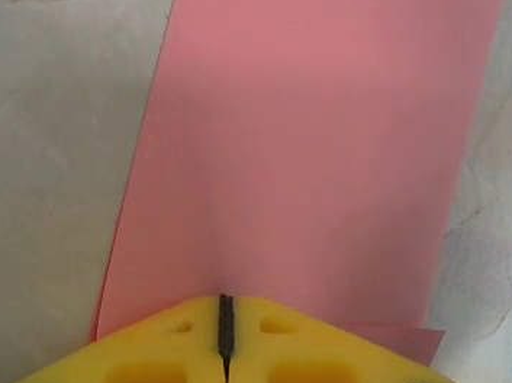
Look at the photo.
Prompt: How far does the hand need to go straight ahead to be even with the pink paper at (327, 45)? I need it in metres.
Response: Approximately 0.030 metres

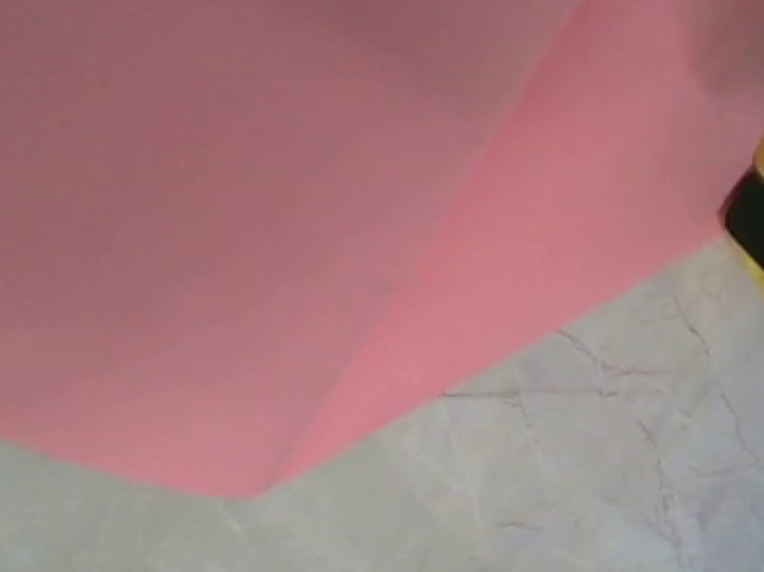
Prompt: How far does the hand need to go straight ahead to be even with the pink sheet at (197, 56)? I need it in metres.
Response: Approximately 0.038 metres

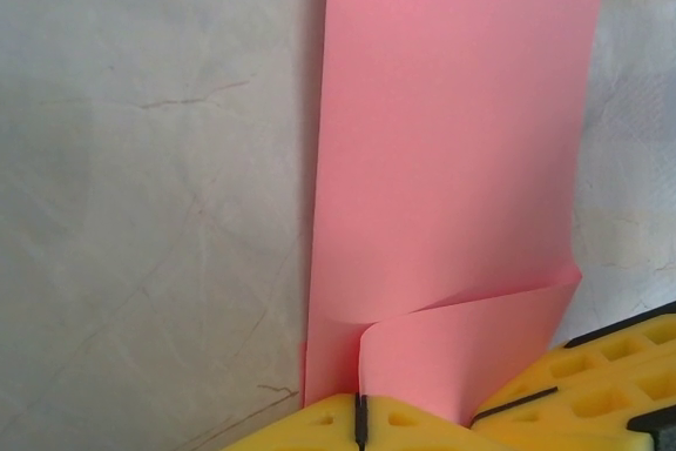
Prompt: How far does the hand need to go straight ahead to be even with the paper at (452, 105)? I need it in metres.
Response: Approximately 0.036 metres

